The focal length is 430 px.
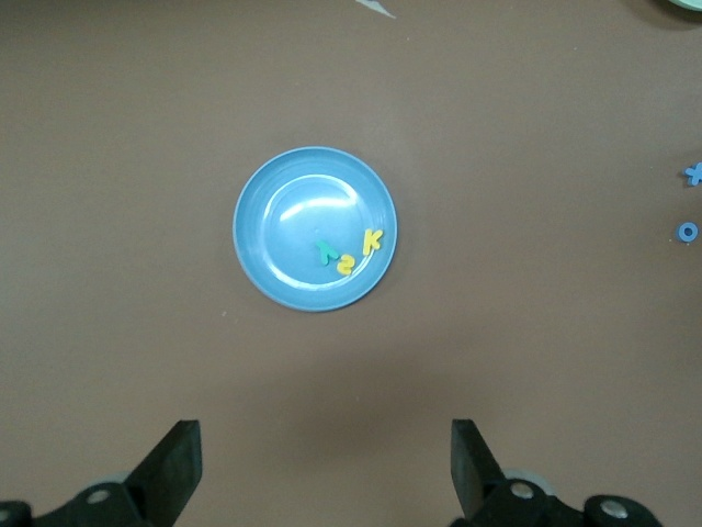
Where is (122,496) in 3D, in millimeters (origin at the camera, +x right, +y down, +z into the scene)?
(-57, 56, 104)

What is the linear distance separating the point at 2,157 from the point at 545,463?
796mm

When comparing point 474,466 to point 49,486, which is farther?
point 49,486

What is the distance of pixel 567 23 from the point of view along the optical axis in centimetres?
53.8

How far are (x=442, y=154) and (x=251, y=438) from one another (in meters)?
0.44

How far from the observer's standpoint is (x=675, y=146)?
0.55 m

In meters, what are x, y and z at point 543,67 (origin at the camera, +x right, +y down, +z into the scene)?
(0.242, -0.257, 0.539)

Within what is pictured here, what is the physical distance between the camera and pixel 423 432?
54.8 cm

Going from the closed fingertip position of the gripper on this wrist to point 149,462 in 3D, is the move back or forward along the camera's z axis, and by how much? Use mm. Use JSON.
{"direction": "back", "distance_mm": 45}

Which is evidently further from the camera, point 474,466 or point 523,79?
point 523,79

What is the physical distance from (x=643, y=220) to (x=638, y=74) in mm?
187

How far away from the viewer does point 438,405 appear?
1.797 ft

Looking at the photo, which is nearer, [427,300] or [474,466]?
[474,466]

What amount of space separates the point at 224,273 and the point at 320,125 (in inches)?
8.79

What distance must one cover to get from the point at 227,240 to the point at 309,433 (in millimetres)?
267

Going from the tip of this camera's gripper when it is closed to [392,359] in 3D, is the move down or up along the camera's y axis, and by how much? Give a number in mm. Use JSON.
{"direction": "down", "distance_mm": 54}

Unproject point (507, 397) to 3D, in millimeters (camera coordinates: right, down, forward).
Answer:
(198, 168, 549)

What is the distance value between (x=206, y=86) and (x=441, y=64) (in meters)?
0.30

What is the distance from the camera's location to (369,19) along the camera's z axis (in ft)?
1.75

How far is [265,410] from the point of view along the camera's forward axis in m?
0.54

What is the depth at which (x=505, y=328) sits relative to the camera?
1.796 ft

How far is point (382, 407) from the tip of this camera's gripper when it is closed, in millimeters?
402

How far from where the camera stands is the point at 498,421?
550 millimetres

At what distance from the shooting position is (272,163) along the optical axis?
1.682 feet

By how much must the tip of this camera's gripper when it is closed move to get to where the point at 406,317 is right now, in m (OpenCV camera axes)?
(0.077, 0.001, 0.380)
